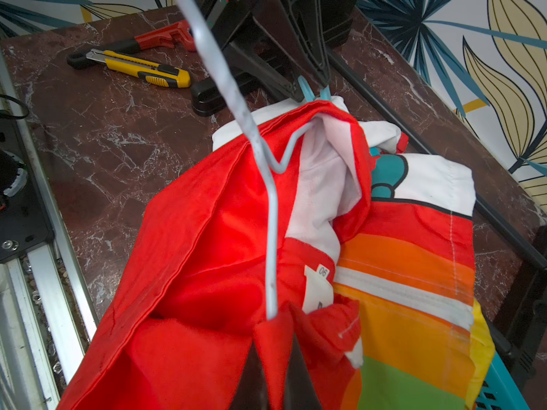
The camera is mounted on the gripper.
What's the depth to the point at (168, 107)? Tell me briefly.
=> 37.9 cm or so.
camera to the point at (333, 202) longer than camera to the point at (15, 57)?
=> no
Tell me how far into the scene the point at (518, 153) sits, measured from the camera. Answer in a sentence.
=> The camera is 47.1 cm from the point at (518, 153).
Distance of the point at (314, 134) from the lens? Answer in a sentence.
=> It's 17.7 cm away.
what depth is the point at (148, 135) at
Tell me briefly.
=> Maybe 35.5 cm.
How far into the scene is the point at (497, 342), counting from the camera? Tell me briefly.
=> 30.6 cm.
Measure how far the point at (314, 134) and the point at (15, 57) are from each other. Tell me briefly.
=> 50.7 cm or so.
